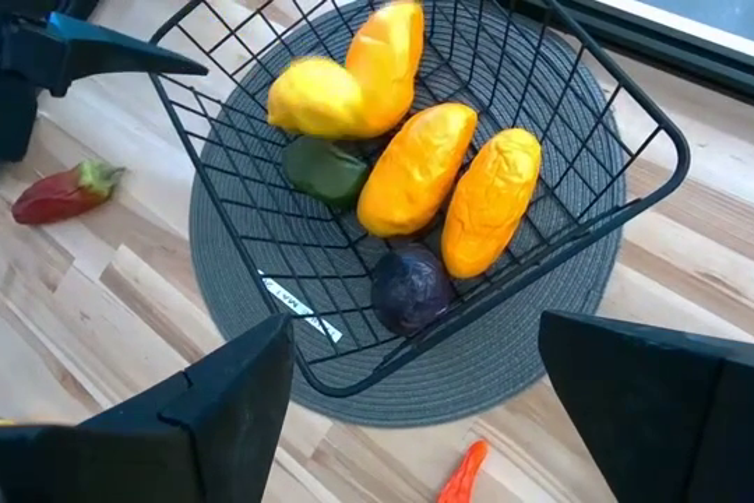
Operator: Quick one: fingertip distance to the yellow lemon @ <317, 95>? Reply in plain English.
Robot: The yellow lemon @ <317, 95> sits 24.4cm from the gripper's fingertips.
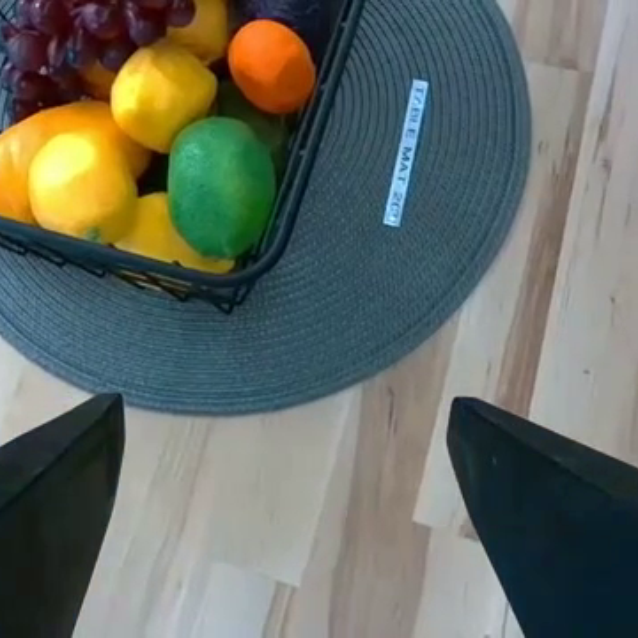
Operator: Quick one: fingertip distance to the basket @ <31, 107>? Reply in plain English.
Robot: The basket @ <31, 107> sits 27.6cm from the gripper's fingertips.
